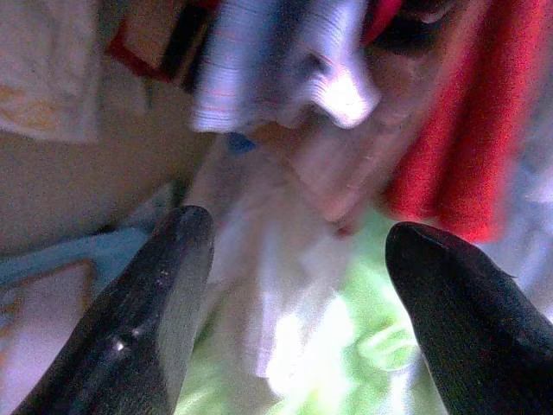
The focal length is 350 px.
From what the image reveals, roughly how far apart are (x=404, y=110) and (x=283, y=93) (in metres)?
0.062

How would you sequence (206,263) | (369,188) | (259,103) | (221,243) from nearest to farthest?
(206,263), (259,103), (369,188), (221,243)

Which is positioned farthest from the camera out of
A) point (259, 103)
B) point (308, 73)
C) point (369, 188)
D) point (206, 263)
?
point (369, 188)

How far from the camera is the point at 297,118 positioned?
0.161 m

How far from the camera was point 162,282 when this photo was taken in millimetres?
66

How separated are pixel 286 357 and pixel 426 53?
0.211 metres

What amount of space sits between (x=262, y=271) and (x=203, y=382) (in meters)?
0.137

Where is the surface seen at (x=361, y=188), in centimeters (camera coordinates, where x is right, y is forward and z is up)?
(4.4, 18.9, 1.0)

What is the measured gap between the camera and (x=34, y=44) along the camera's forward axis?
30.0 cm

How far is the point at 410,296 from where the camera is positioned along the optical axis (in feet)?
0.301

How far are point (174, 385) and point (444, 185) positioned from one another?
151 mm

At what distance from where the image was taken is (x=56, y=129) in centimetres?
33.2

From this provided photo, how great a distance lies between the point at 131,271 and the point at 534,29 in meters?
0.173

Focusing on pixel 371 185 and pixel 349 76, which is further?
pixel 371 185

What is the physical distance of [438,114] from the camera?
0.529 ft

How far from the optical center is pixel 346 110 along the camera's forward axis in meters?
0.149

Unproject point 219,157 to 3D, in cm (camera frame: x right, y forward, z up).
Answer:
(-7.3, 43.5, 6.1)

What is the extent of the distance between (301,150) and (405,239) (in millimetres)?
122

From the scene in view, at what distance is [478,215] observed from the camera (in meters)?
0.170

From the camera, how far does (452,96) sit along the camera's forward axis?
157 mm

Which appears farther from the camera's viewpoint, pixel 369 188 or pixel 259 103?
pixel 369 188

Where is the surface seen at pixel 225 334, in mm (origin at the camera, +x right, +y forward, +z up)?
(-48, 322, -116)

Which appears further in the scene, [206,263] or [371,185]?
[371,185]
